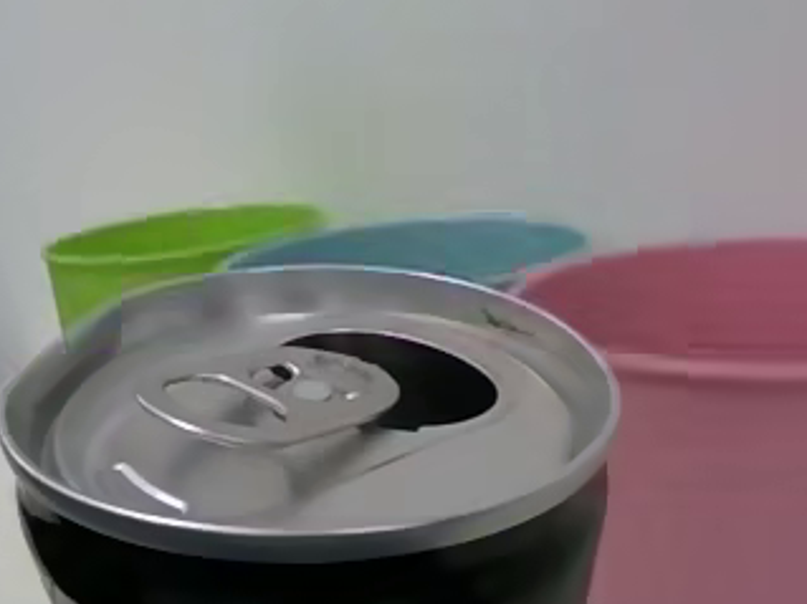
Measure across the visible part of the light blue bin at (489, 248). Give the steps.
Physical size: about 15.7 cm
Opposite edges: (251, 250), (588, 250)
Size in pixels = 588 - 251 = 337 px
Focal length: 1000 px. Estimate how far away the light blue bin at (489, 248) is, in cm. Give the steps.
Depth = focal length * physical size / size in pixels = 1000 * 15.7 / 337 = 46.6 cm
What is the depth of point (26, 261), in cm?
94.2
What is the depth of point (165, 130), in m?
0.713
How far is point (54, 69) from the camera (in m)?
0.806
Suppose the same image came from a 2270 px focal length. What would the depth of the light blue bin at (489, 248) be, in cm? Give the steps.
Depth = focal length * physical size / size in pixels = 2270 * 15.7 / 337 = 105.8 cm
